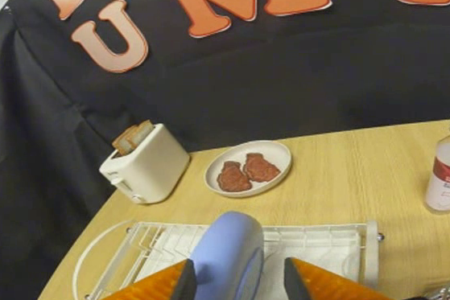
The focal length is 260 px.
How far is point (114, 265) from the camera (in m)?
0.392
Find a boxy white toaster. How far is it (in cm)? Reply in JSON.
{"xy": [144, 173], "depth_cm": 54.5}
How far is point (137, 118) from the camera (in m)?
0.766
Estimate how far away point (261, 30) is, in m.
0.456
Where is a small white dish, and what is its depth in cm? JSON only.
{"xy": [273, 149], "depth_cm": 57.0}
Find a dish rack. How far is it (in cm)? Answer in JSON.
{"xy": [337, 248], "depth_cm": 31.8}
